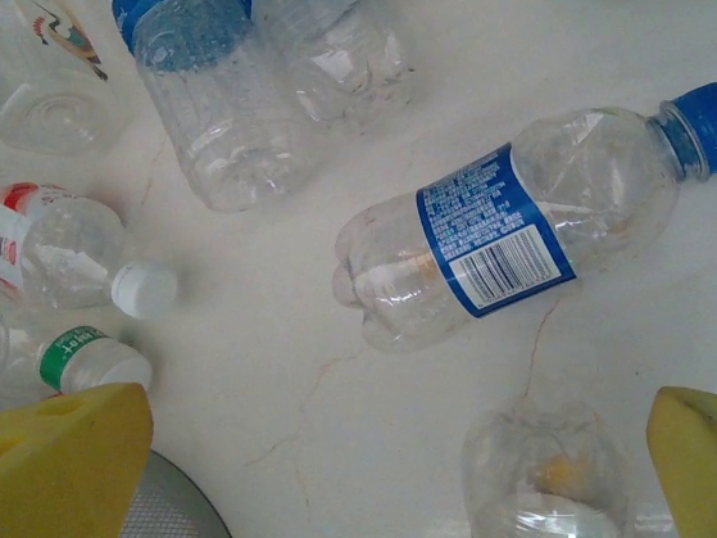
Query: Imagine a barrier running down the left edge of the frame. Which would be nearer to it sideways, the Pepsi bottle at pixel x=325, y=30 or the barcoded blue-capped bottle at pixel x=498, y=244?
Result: the Pepsi bottle
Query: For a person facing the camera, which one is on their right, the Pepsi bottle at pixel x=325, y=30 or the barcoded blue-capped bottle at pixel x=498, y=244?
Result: the Pepsi bottle
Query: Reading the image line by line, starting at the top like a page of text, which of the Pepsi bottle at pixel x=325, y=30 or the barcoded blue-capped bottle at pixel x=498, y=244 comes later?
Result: the barcoded blue-capped bottle
